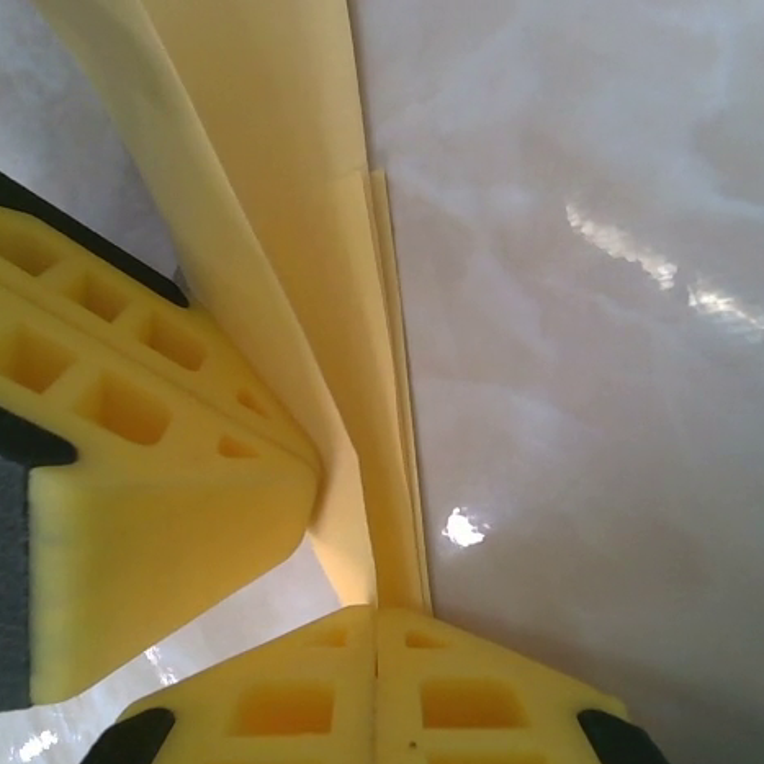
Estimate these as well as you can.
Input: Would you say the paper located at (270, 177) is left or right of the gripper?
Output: Left
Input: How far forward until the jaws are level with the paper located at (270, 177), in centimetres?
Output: 3.1 cm
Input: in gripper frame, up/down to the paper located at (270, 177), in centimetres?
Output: 6.0 cm up
